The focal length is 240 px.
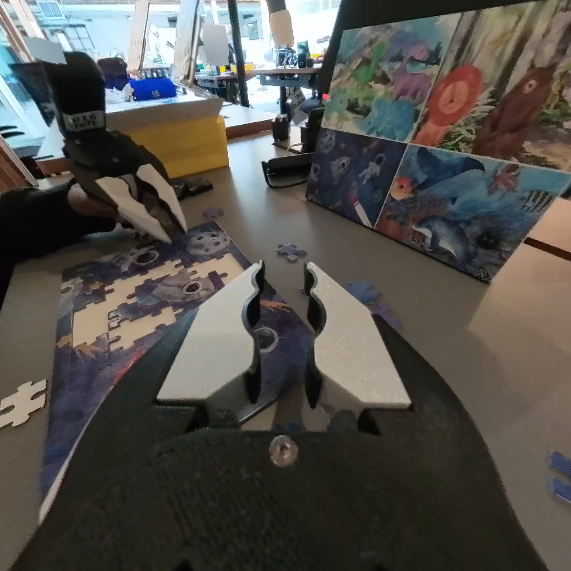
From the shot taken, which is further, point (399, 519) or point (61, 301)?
point (61, 301)

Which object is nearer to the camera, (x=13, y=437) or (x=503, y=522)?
(x=503, y=522)

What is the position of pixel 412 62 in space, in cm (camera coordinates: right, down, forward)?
(14.2, -25.1, 26.9)

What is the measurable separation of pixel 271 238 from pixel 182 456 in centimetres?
32.0

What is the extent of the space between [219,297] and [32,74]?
4333 mm

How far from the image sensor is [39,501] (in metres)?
0.150

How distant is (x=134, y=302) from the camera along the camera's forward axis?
27.1cm

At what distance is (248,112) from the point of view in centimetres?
98.4

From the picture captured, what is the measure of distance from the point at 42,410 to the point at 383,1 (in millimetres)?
560

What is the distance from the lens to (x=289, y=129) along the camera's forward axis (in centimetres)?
72.6

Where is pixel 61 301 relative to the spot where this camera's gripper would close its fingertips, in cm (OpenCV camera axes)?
(-26.1, 3.3, 12.7)

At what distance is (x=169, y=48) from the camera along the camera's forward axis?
4496mm

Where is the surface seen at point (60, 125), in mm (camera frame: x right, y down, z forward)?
(-254, -180, 271)

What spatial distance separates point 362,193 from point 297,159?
208mm

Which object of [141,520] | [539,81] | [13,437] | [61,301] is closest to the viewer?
[141,520]

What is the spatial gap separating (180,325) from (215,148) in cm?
57.9

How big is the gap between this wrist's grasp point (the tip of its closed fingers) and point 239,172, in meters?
0.485

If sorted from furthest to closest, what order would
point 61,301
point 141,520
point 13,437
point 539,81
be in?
1. point 61,301
2. point 539,81
3. point 13,437
4. point 141,520

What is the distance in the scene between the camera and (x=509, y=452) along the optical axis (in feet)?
0.508

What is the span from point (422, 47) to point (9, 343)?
0.530 metres

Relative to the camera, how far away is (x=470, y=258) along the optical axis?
0.266m

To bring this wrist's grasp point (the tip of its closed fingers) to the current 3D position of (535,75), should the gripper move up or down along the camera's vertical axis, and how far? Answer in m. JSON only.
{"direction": "up", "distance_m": 0.165}

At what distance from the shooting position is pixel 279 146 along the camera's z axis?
0.688 metres

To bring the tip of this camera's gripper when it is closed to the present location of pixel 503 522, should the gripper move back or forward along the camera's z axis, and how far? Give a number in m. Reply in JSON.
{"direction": "back", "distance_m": 0.109}

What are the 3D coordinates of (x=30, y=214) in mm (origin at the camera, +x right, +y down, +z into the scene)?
(-361, -101, 340)

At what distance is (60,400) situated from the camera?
196mm
